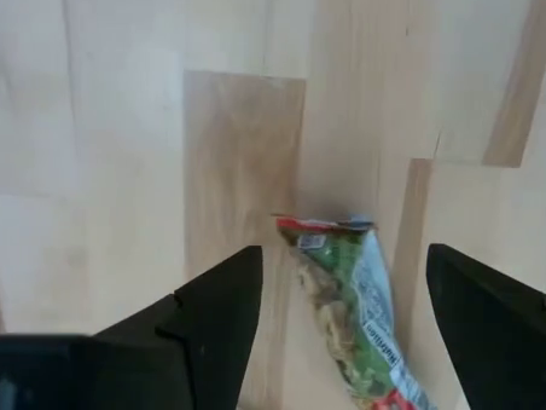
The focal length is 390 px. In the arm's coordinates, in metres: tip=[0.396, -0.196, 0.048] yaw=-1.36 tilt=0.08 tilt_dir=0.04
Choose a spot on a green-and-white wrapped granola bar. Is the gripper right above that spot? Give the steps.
Green-and-white wrapped granola bar: pixel (348, 307)
Spot straight below the gripper: (335, 208)
Offset right in the image ≈ 0.003 m
Offset up in the image ≈ -0.029 m
Image right, in the arm's axes = (cos(yaw), sin(yaw)) = (cos(-1.36), sin(-1.36)) = (0.209, -0.978)
Image up, in the arm's axes = (-sin(yaw), cos(yaw)) = (0.978, 0.209)
Move = offset right * image right + offset up * image up = 0.003 * (0.209, -0.978) + (-0.029) * (0.978, 0.209) = (-0.028, -0.009) m
Target = tip + move = (0.396, -0.196) + (-0.028, -0.009) = (0.368, -0.205) m
Distance to move = sqrt((-0.028)^2 + (-0.009)^2) = 0.029 m
Lined up (within 0.02 m)? 0.029 >= 0.02, so no
